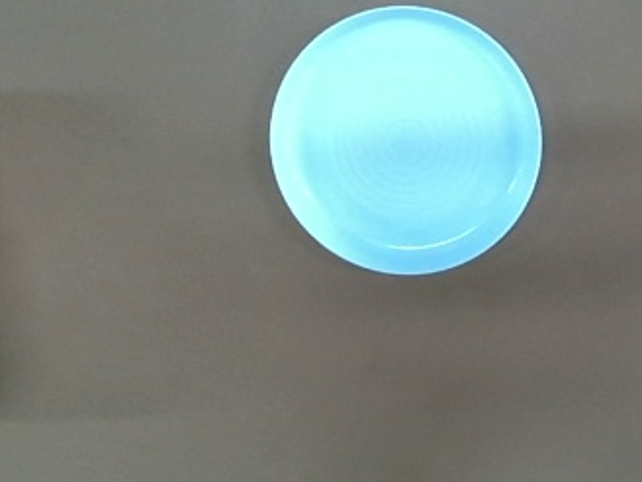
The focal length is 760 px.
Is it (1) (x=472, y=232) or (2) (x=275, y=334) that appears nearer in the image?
(1) (x=472, y=232)

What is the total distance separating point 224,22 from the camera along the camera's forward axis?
20.63 inches

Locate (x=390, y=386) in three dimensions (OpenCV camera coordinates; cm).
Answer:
(5.5, 11.3, 58.9)

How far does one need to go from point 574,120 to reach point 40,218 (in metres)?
0.393

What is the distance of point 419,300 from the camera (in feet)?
1.843

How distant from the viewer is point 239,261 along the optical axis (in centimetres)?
57.7

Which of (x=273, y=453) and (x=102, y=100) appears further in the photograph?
(x=273, y=453)

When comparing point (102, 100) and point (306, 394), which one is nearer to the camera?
point (102, 100)

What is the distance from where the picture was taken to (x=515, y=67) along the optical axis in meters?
0.484

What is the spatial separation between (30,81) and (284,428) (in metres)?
0.316

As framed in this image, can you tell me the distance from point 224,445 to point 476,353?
21.9 centimetres

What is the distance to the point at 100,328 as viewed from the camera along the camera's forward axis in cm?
61.5

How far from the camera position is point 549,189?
518mm

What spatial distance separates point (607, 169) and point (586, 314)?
11.1 centimetres

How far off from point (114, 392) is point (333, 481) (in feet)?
0.617

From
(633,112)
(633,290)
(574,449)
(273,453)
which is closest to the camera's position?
(633,112)

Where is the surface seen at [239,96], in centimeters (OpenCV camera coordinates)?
(-5.4, -9.9, 53.8)

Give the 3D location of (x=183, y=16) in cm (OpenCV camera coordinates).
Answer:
(-9.0, -15.0, 52.8)

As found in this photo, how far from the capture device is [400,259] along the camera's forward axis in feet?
1.779

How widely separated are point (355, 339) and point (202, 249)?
131 millimetres

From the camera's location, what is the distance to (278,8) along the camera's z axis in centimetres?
51.4

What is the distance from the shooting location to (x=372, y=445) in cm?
60.8

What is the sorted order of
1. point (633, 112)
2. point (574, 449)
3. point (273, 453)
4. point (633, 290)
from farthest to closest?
point (273, 453), point (574, 449), point (633, 290), point (633, 112)
